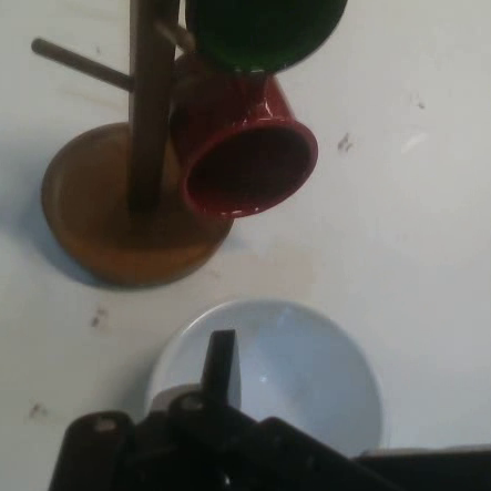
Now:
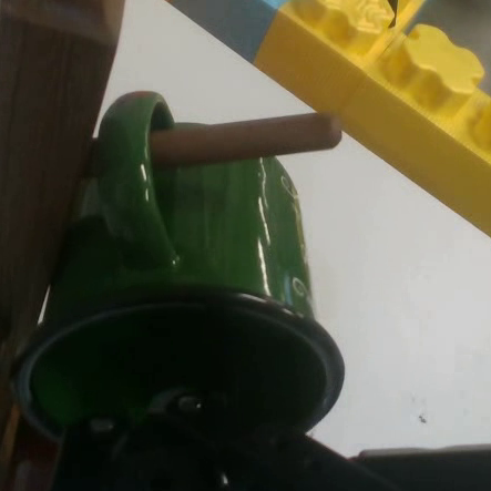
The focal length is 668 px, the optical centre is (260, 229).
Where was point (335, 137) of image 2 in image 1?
out of view
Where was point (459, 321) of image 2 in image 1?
[428, 38]
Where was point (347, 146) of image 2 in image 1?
out of view
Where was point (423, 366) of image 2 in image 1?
[410, 74]
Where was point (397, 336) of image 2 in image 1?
[385, 60]
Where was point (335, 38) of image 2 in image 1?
out of view
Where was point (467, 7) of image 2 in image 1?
out of view
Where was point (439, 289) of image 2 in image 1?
[406, 20]
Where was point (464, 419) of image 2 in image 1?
[451, 99]
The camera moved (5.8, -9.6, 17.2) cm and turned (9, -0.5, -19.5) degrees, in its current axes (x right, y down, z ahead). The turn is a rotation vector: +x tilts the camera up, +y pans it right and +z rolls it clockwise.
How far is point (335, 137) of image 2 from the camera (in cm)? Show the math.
In image 1: out of view, so can't triangulate
Depth ≈ 15.8 cm
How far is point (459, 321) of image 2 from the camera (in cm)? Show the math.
In image 1: (428, 38)
Lens distortion: small
Corrected for the turn = (428, 38) rotated by (-9, 0.5, 19.5) degrees = (465, 211)
Shift in y = 211 - 321 = -110 px
Pixels from centre = 211 - 229 = -18 px
Depth = (focal length × move down - pixels from centre × move ahead) / shift = (668 × (-9.6) - (-18) × 17.2) / (-110) = (-6412.8 - (-309.6)) / (-110) = -6103.2 / (-110) = 55.5 cm
